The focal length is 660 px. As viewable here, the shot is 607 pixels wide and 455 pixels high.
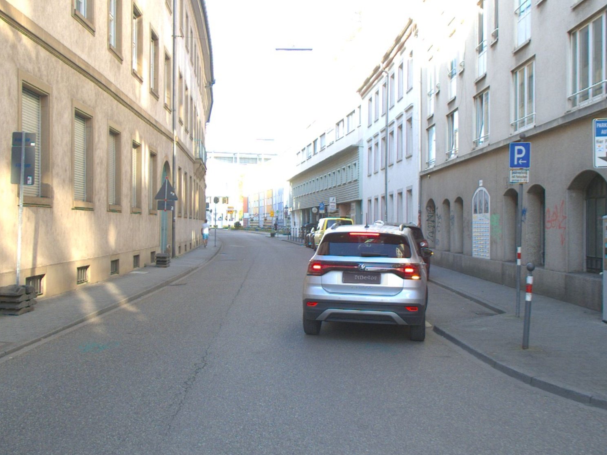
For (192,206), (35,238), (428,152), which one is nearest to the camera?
(35,238)

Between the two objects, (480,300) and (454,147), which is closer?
(480,300)

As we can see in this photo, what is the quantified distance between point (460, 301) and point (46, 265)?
8596 mm

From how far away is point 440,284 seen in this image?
17.6m

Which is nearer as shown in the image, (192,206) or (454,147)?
(454,147)

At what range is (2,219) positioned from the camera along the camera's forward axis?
37.1 feet

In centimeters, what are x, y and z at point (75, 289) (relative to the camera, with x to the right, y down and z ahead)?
(-496, 129, 1420)

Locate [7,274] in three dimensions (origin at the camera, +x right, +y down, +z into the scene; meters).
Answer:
(-5.22, 0.79, 11.47)

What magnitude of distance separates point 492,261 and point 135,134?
11.7m

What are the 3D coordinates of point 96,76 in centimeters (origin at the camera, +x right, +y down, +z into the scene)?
(-523, -365, 1646)

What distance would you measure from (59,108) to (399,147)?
2131 centimetres

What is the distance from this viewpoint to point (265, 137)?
56.0 metres

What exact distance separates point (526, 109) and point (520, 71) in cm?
111

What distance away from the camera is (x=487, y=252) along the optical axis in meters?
18.8

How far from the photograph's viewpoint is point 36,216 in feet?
42.1

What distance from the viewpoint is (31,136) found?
1133 cm

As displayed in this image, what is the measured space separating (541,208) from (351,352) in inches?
370

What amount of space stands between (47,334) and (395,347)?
4853 millimetres

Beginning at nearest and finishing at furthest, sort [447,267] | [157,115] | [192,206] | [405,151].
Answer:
[447,267] → [157,115] → [405,151] → [192,206]

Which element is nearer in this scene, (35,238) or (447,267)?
(35,238)

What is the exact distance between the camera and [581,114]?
12644mm

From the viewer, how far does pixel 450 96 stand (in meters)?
23.3

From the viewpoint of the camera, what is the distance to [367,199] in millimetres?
42075
